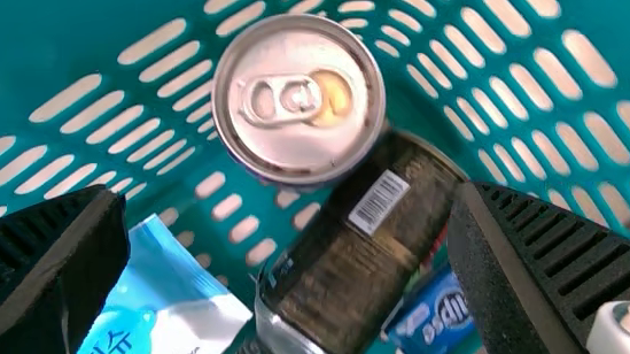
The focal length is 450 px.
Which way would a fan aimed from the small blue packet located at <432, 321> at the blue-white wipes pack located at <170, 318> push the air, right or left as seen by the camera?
Left

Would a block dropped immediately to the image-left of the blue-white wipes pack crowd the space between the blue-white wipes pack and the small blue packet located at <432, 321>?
No

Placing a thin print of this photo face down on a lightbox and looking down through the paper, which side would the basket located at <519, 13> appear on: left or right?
Left

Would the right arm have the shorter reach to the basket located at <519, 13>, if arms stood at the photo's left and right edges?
Yes

